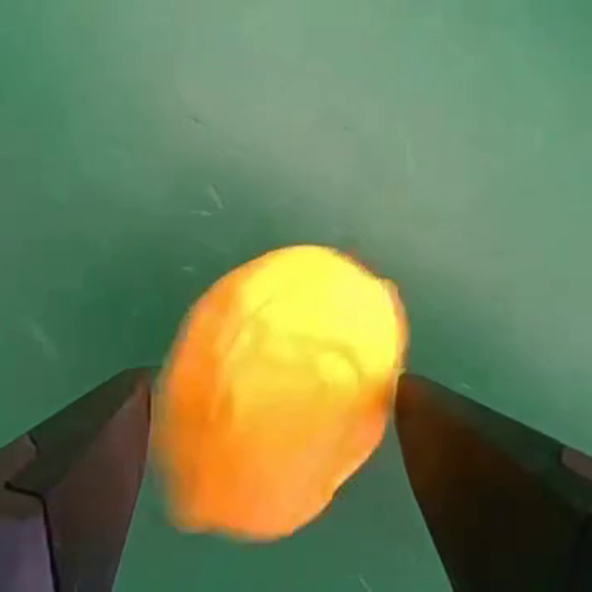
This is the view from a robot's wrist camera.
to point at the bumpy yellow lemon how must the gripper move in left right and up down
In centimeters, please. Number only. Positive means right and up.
(0.0, 0.5)
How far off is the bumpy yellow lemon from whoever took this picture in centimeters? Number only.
10.9
